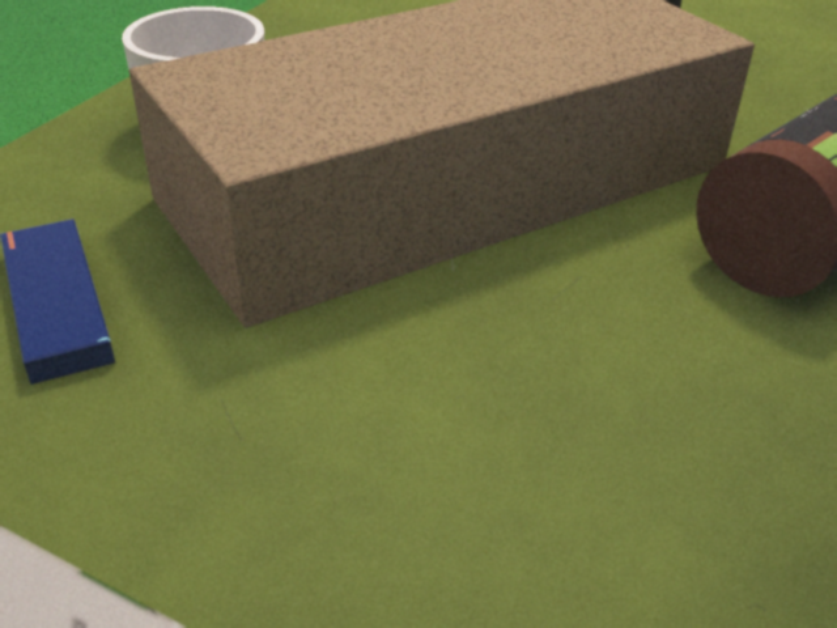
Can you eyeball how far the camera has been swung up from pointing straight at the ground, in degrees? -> 51
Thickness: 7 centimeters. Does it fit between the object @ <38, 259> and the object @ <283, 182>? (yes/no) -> no
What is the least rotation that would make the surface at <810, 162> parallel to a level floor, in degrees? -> 14
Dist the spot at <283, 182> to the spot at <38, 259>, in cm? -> 11
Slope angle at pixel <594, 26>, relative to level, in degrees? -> 0
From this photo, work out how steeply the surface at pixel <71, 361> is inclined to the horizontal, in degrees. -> 90
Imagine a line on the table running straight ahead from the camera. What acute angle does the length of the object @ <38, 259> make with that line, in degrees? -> 25
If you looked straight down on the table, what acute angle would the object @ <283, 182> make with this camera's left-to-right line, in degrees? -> 31
